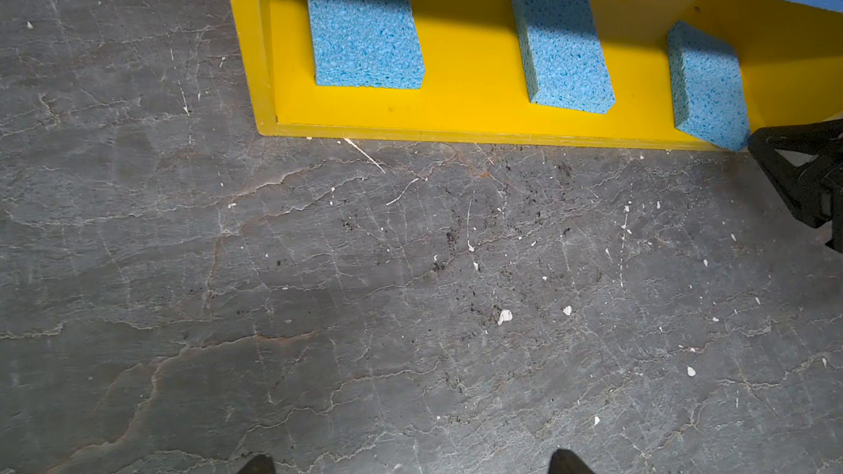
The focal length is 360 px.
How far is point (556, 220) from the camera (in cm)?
28.3
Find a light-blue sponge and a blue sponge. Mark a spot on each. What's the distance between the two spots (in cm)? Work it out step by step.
Light-blue sponge: at (711, 113), depth: about 33.6 cm
Blue sponge: at (359, 6), depth: about 25.4 cm
Offset across the image: about 32.1 cm
Depth offset = 33.6 - 25.4 = 8.2 cm
Total distance = sqrt(offset across the image^2 + depth offset^2) = sqrt(32.1^2 + 8.2^2) = 33.1 cm
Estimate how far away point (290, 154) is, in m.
0.24
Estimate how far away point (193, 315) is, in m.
0.20
